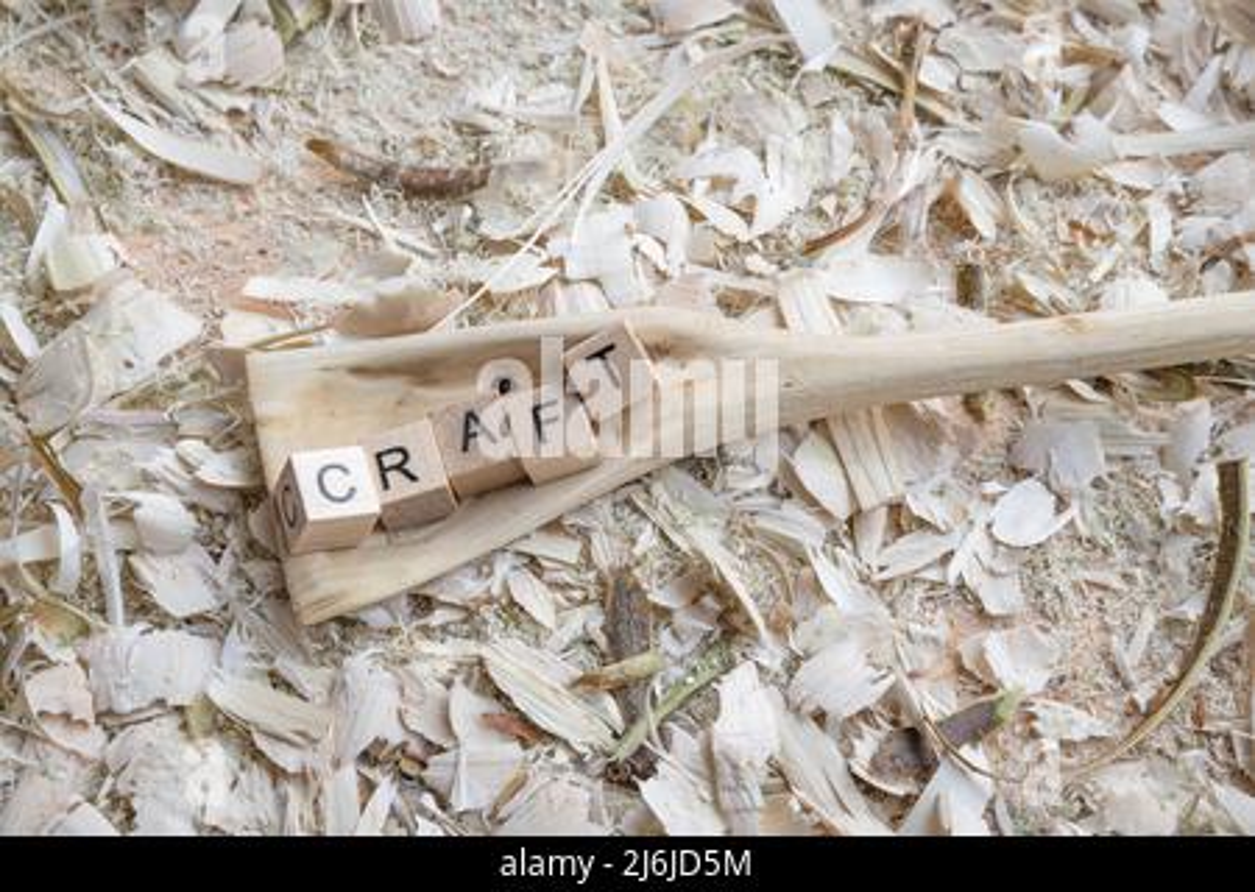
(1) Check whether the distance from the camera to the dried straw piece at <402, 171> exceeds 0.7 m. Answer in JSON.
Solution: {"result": false}
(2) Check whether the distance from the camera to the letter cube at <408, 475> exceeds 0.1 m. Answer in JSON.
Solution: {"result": true}
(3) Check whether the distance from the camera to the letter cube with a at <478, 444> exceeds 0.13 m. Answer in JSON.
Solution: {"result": true}
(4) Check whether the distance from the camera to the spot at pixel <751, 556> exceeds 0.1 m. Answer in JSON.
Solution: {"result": true}
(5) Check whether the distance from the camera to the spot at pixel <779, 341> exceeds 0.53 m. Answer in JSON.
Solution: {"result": false}
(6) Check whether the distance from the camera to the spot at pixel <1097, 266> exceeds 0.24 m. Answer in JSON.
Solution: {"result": true}
